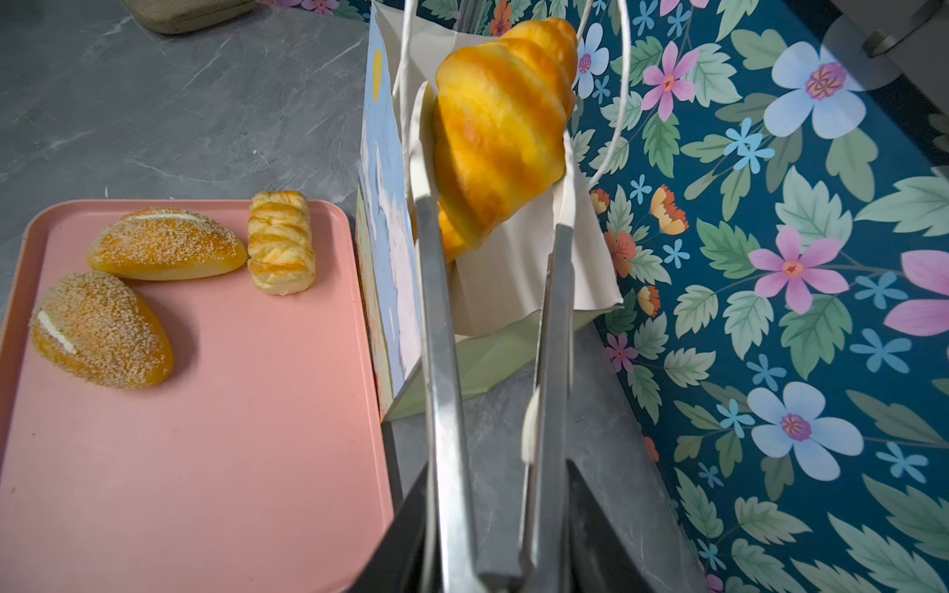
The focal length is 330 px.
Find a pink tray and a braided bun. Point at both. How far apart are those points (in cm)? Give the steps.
Pink tray: at (231, 410), depth ≈ 30.8 cm
Braided bun: at (280, 241), depth ≈ 34.5 cm
Offset across the image ≈ 15.3 cm
Depth offset = 34.5 - 30.8 = 3.7 cm
Distance = sqrt(offset across the image^2 + depth offset^2) = sqrt(15.3^2 + 3.7^2) = 15.7 cm
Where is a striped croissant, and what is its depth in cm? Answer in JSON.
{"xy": [498, 134], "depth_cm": 11.2}
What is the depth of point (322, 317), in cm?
37.2
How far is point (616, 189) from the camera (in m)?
0.479
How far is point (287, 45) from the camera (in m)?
0.526
